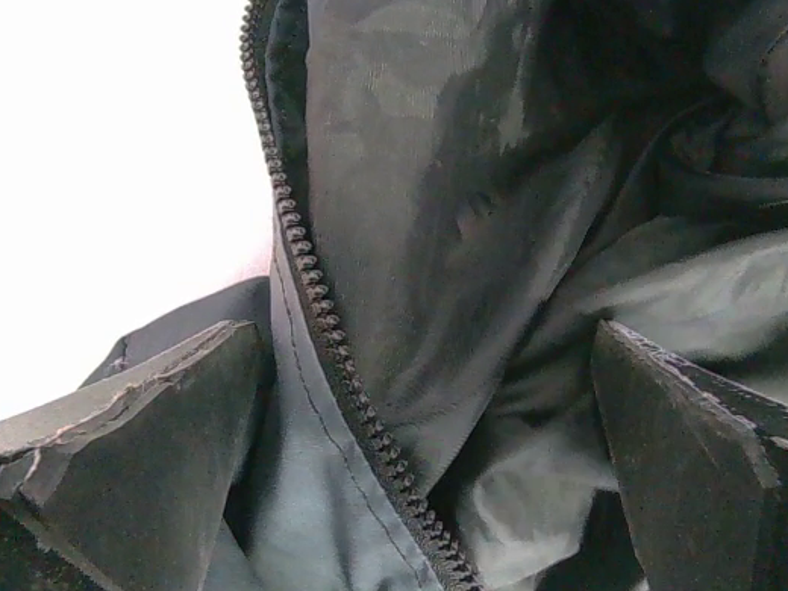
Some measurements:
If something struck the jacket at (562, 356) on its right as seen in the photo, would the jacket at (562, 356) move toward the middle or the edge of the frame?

the middle

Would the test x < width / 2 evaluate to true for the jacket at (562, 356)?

no

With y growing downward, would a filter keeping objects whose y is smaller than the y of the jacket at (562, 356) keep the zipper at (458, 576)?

no

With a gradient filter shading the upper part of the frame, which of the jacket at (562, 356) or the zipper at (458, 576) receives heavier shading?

the jacket

